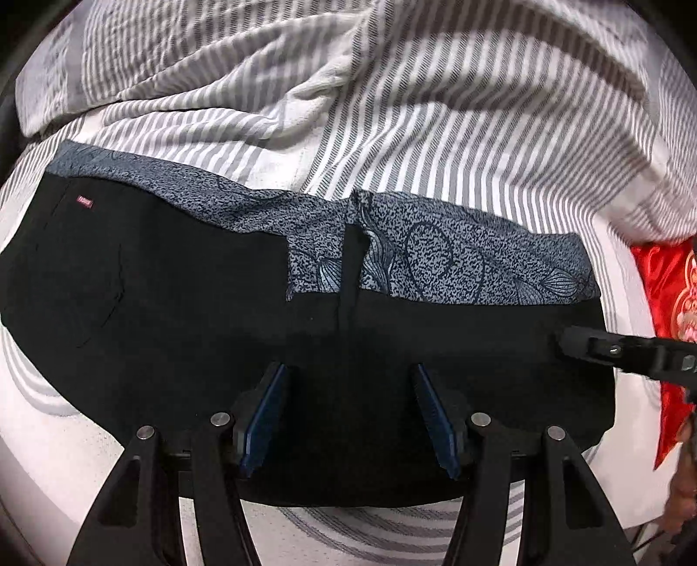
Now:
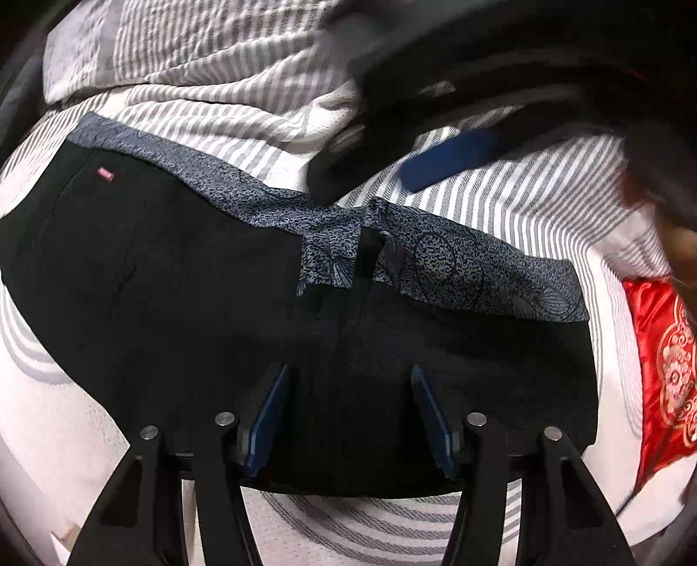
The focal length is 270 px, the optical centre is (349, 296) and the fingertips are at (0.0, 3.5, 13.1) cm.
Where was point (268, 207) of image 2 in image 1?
[250, 211]
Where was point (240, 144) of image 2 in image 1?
[218, 148]
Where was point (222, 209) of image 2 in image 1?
[203, 220]
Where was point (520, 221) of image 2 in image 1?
[520, 194]
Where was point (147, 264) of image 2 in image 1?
[135, 283]
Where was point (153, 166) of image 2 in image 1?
[129, 186]
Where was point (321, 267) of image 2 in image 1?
[306, 274]
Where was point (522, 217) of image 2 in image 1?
[521, 190]
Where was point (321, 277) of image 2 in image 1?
[307, 284]
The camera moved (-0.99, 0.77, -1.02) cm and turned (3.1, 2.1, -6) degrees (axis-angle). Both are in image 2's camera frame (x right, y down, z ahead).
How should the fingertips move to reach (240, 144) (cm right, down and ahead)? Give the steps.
In image 1: (218, 148)
Lens distortion: too large to triangulate
Depth ≈ 21.0 cm
Right of the camera ≈ -10.3 cm
Down from the camera ≈ -14.3 cm
From the fingertips = (right, down, depth) − fingertips = (-10.3, -14.3, 21.0) − (0.0, 3.5, 13.1) = (-10.3, -17.8, 7.9) cm
If I closed now, would that point be between the fingertips? no
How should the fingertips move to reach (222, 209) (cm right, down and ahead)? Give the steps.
In image 1: (203, 220)
Lens distortion: too large to triangulate
Depth ≈ 17.0 cm
Right of the camera ≈ -9.0 cm
Down from the camera ≈ -6.2 cm
From the fingertips = (right, down, depth) − fingertips = (-9.0, -6.2, 17.0) − (0.0, 3.5, 13.1) = (-9.0, -9.7, 3.9) cm
If I closed now, would that point be between the fingertips? no
